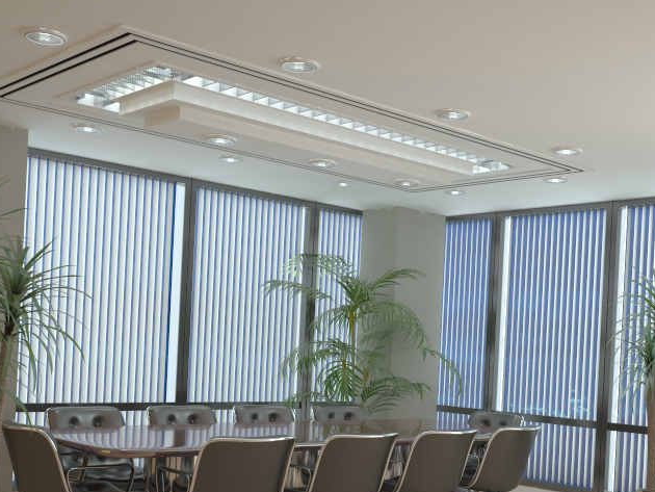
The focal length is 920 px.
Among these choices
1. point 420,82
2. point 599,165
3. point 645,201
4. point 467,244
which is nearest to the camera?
point 420,82

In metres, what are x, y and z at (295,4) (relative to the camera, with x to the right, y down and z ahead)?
(-0.14, -1.14, 4.59)

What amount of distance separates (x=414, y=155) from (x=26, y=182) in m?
3.53

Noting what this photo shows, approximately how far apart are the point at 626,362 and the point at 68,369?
17.9ft

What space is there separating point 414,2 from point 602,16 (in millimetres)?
898

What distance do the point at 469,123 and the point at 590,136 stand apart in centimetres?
93

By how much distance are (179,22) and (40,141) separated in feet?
12.0

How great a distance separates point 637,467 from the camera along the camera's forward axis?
8.80 metres

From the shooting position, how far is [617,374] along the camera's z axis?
30.0 feet

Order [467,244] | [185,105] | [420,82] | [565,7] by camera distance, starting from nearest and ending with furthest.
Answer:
[565,7] < [420,82] < [185,105] < [467,244]

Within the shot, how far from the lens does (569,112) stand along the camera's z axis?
20.2ft

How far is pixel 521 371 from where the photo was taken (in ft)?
33.0

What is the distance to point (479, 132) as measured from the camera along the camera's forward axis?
6839 mm

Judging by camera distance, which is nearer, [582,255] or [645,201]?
[645,201]

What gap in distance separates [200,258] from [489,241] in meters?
3.37

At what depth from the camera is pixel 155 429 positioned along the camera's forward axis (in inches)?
263

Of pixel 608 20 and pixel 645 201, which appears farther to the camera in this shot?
pixel 645 201

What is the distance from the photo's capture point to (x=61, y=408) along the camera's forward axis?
6.97 m

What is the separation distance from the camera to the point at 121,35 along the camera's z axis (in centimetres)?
522

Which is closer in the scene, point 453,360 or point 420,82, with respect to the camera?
point 420,82

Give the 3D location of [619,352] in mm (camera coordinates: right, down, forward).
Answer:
(2991, 1077, 9176)

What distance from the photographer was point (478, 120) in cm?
649

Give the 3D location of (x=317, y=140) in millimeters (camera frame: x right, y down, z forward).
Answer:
(-67, -772, 7004)
